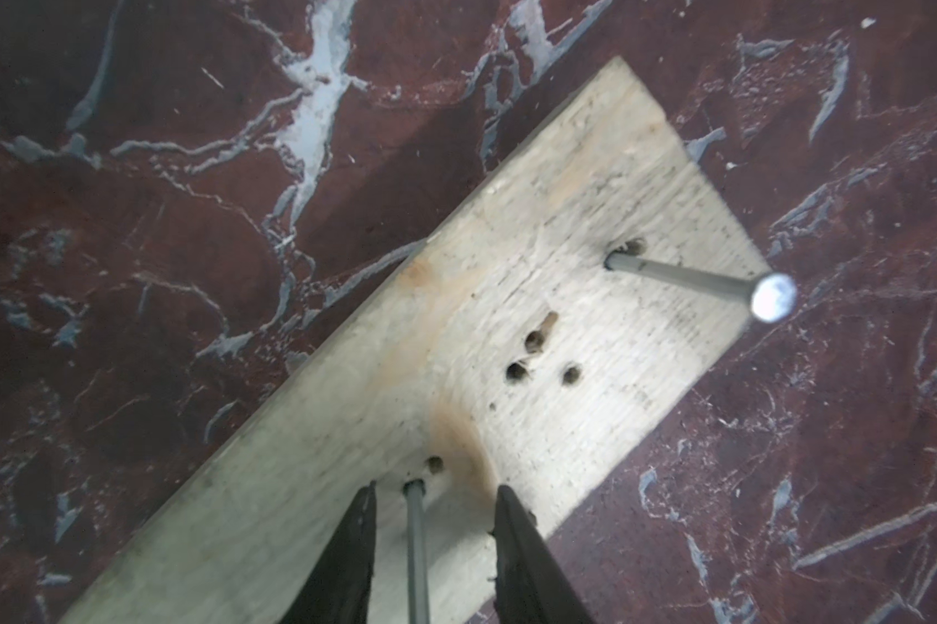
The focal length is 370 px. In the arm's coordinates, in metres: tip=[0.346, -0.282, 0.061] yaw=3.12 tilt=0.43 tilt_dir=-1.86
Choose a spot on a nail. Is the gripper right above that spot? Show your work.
Nail: pixel (415, 535)
Where the gripper would land: (432, 490)
Offset right in the image ~ -0.005 m
Offset up in the image ~ -0.006 m
Image right, in the arm's axes = (cos(yaw), sin(yaw)) = (cos(3.12), sin(3.12)) = (-1.000, 0.022)
Image up, in the arm's axes = (-sin(yaw), cos(yaw)) = (-0.022, -1.000)
Move = offset right * image right + offset up * image up = -0.005 * (-1.000, 0.022) + (-0.006) * (-0.022, -1.000) = (0.005, 0.006) m
Goal = tip + move = (0.346, -0.282) + (0.005, 0.006) = (0.351, -0.276) m
Distance to move = sqrt(0.005**2 + 0.006**2) = 0.008 m
Lined up (within 0.02 m)? 0.008 < 0.02, so yes
